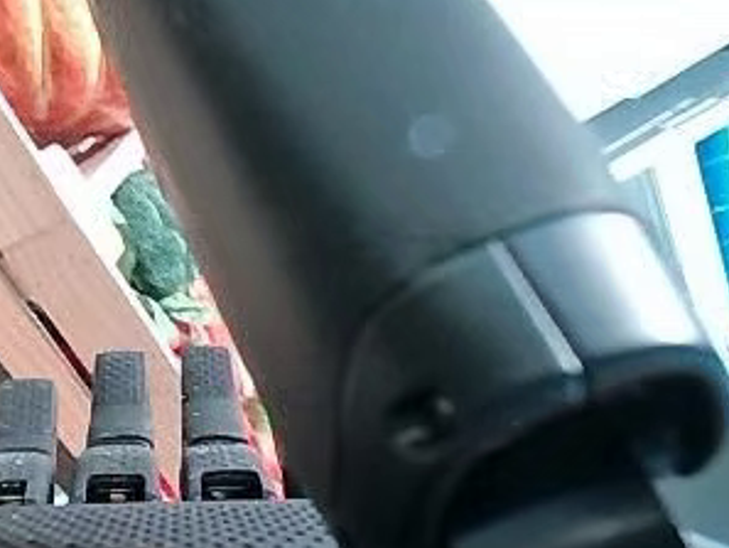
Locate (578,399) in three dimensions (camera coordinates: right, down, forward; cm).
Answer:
(1.4, 0.8, 5.4)

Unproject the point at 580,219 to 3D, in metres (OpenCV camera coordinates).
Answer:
(0.015, -0.004, 0.059)

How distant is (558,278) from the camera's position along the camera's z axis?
0.184 ft

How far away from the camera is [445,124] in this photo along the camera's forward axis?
0.203 ft

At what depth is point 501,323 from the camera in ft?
0.18

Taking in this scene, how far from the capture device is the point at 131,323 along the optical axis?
43.8 centimetres

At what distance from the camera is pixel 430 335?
2.16 inches

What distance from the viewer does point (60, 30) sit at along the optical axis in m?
0.38

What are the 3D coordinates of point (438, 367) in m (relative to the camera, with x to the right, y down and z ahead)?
(0.005, 0.007, 0.054)

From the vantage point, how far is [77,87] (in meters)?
0.41

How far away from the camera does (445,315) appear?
5.5 cm

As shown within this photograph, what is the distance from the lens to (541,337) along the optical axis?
2.14 inches
